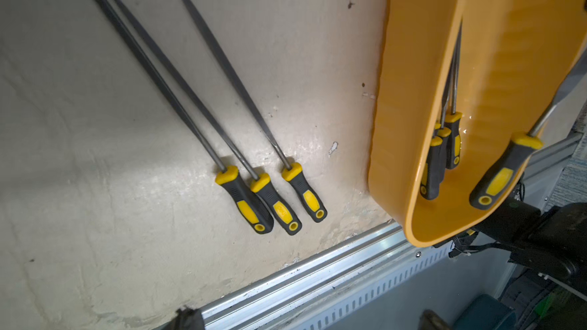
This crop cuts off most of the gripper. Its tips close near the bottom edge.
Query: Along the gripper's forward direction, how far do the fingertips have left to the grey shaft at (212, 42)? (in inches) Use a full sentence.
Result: The approach depth from the fingertips to the grey shaft at (212, 42) is about 3.2 inches.
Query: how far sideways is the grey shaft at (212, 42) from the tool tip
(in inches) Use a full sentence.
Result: Laterally, the grey shaft at (212, 42) lies away from the gripper tips by 2.1 inches to the left.
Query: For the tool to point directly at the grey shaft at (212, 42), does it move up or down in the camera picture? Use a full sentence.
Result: The gripper, to aim squarely at the grey shaft at (212, 42), must move in the image up.
